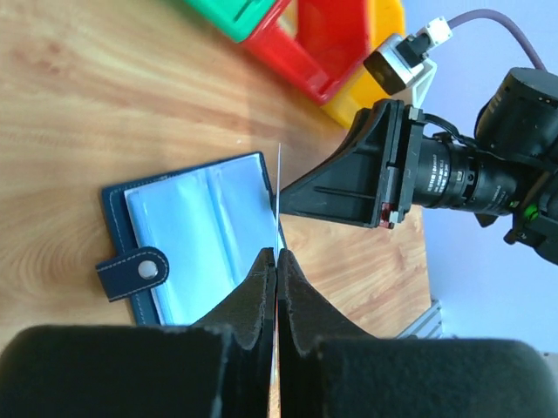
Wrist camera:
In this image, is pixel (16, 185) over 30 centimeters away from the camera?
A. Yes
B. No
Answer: B
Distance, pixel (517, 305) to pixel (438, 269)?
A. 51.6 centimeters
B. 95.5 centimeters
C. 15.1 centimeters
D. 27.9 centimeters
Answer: C
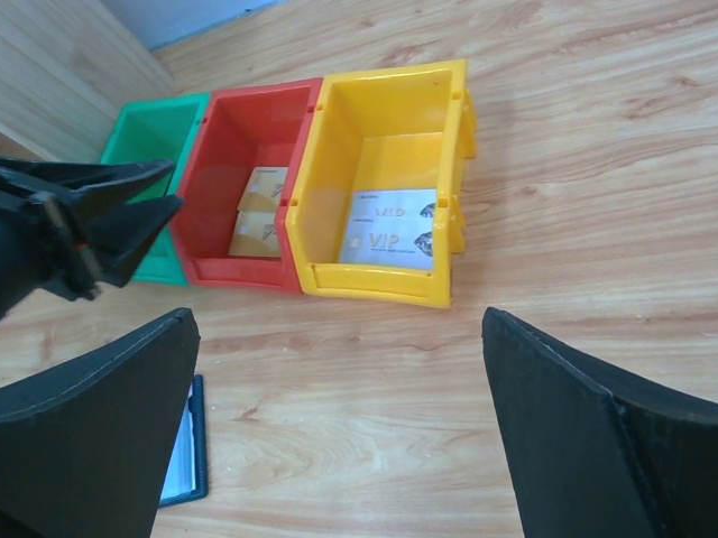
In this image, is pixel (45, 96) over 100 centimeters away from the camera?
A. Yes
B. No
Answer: B
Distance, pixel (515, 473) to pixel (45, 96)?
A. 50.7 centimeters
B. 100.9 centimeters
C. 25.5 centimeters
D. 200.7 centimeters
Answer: A
